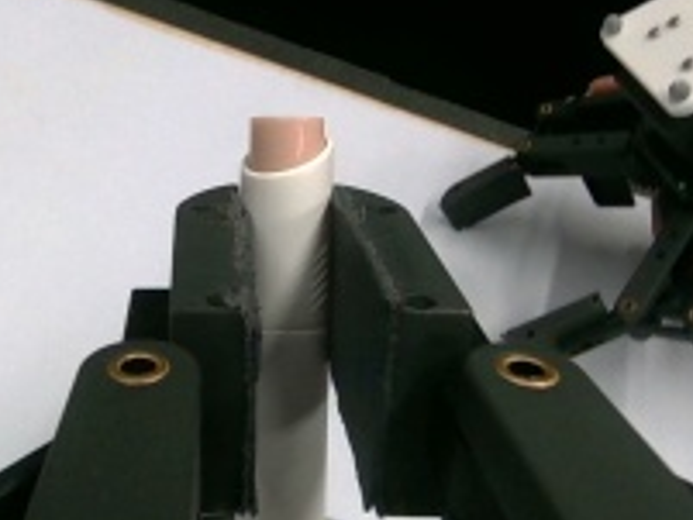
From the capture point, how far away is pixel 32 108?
36.2 cm

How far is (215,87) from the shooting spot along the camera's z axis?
40.9 centimetres

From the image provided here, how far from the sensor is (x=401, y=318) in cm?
7.8

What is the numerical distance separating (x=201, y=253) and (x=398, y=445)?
0.098 feet

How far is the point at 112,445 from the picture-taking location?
0.196 ft

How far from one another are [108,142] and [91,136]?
0.034 ft

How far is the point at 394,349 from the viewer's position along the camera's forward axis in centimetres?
7.9

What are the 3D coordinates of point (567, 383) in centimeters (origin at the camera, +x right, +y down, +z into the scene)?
(2.0, 1.1, 7.4)

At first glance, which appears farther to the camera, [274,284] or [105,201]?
[105,201]

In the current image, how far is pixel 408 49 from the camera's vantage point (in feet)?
5.106

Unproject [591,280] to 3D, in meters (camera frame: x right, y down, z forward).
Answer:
(0.112, 0.009, 0.375)

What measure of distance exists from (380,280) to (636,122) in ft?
0.954

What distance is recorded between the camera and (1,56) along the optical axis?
385mm

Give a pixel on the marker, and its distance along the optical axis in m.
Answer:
(284,356), 0.102 m

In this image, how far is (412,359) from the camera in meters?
0.080

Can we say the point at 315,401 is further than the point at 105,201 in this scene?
No

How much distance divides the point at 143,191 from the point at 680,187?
0.222 m

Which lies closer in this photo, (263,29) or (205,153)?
(205,153)
